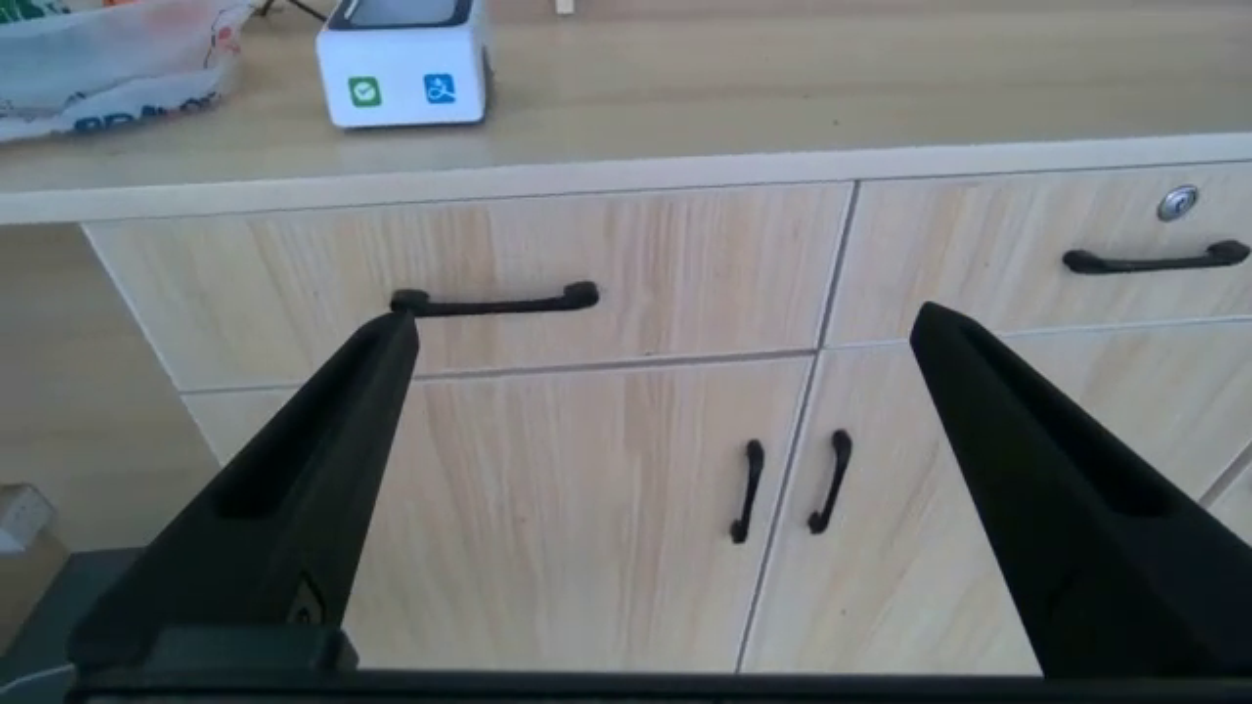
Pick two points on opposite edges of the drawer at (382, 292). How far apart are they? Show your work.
True span ≈ 45.5 cm
Edges: (134, 307), (831, 267)
Span in the image = √((831 − 134)² + (307 − 267)²) = 698 px
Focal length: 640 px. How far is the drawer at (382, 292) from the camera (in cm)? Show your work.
Distance from the camera = focal length × true span ÷ span in the image = 640 × 45.5 ÷ 698 = 41.7 cm
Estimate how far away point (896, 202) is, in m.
0.421
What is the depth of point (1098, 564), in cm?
7.4
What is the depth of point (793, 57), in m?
0.532
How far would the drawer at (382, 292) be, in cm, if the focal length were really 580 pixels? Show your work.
Distance from the camera = focal length × true span ÷ span in the image = 580 × 45.5 ÷ 698 = 37.8 cm
